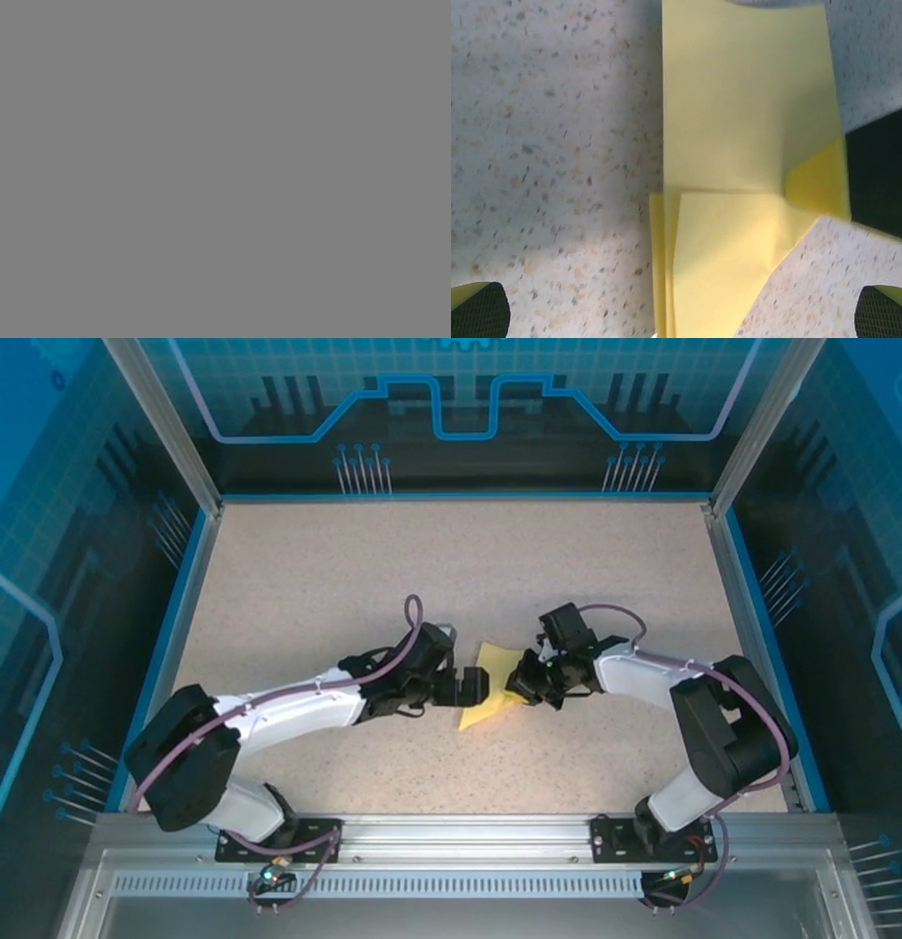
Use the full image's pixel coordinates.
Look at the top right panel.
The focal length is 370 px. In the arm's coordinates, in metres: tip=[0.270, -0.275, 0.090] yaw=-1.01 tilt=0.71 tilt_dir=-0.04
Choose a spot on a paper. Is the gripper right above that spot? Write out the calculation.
Paper: pixel (746, 133)
Where the gripper would land: (605, 259)
Gap right in the image ≈ 0.067 m
Gap up in the image ≈ 0.062 m
Image right, in the arm's axes = (cos(yaw), sin(yaw)) = (cos(-1.01), sin(-1.01)) = (0.532, -0.847)
Image up, in the arm's axes = (-sin(yaw), cos(yaw)) = (0.847, 0.532)
Move = gap right × image right + gap up × image up = 0.067 × (0.532, -0.847) + 0.062 × (0.847, 0.532) = (0.088, -0.024) m
New position = tip + move = (0.270, -0.275) + (0.088, -0.024) = (0.358, -0.299) m
Length of the move = √(0.088² + (-0.024)²) = 0.091 m
Lined up (within 0.02 m)? 0.091 ≥ 0.02, so no
